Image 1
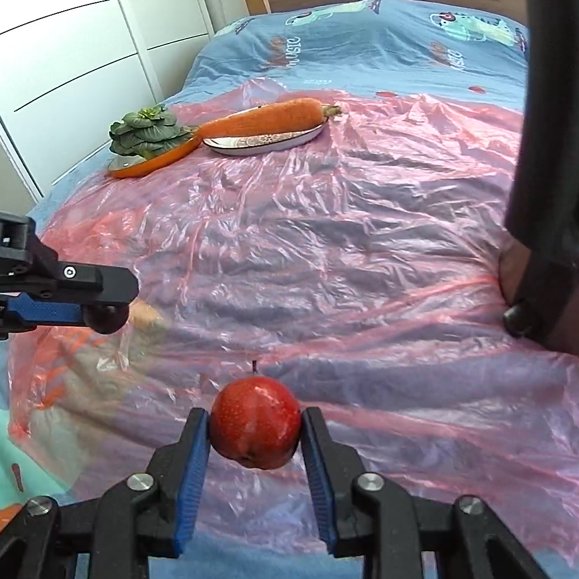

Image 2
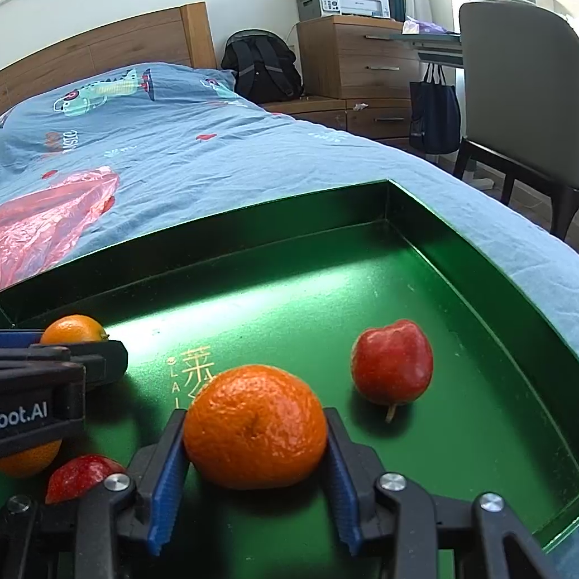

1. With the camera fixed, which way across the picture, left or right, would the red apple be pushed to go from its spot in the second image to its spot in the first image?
left
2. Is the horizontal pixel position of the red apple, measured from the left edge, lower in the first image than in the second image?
yes
